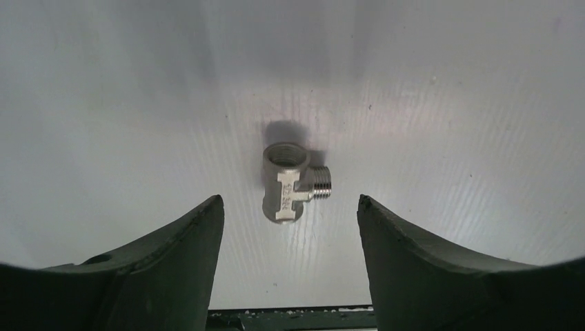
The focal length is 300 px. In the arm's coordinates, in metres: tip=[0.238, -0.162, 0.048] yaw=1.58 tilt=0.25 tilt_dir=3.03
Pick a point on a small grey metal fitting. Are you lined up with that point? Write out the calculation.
Small grey metal fitting: at (297, 183)
Going straight down, the gripper lands at: (290, 183)
Error right in the image ≈ 0.004 m
Error up in the image ≈ -0.002 m
Image right, in the arm's axes = (cos(yaw), sin(yaw)) = (cos(1.58), sin(1.58)) = (-0.009, 1.000)
Image up, in the arm's axes = (-sin(yaw), cos(yaw)) = (-1.000, -0.009)
Move = error right × image right + error up × image up = 0.004 × (-0.009, 1.000) + (-0.002) × (-1.000, -0.009) = (0.002, 0.004) m
Goal = tip + move = (0.238, -0.162) + (0.002, 0.004) = (0.240, -0.158) m
Distance to move = √(0.002² + 0.004²) = 0.004 m
Lined up (within 0.02 m)? 0.004 < 0.02, so yes
